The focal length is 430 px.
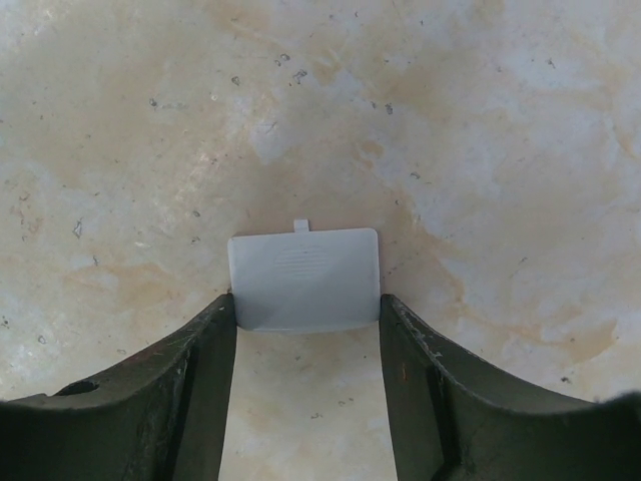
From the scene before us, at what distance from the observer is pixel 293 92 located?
130 mm

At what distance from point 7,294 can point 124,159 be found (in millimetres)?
66

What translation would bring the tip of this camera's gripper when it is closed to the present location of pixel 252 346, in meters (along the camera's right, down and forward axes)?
(-0.021, 0.017, 0.008)

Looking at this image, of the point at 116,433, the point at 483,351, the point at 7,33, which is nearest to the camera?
the point at 116,433

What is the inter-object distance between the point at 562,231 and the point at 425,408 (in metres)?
0.089

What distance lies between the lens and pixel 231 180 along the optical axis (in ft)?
0.453

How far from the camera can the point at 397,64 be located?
0.420 ft

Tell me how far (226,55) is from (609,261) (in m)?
0.142

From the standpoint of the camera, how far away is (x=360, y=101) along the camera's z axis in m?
0.131

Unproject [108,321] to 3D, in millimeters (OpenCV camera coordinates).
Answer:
(-75, 29, 153)

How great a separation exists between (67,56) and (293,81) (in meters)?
0.067

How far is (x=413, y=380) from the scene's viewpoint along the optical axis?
0.099m

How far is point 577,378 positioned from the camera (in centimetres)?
16.2

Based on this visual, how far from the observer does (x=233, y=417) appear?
166 millimetres

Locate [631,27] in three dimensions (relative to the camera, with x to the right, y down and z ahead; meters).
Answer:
(0.091, -0.062, 0.126)

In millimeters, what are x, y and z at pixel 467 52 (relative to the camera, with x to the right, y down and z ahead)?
(43, -55, 127)

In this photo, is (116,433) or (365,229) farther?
(365,229)

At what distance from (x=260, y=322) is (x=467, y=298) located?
72 mm

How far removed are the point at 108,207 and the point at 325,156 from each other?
0.237 feet

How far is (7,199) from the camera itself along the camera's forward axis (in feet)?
0.457

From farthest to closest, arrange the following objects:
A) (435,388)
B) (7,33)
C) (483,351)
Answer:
(483,351), (7,33), (435,388)

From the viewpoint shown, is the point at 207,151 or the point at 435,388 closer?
the point at 435,388

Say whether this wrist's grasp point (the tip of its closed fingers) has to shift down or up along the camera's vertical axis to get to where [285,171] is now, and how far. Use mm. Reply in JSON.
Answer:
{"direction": "up", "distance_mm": 43}

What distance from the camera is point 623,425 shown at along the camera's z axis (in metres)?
0.038

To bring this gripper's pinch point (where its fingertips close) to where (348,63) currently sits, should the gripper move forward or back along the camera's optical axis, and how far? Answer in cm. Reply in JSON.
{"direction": "back", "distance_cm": 2.1}

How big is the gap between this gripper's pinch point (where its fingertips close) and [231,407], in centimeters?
5.4
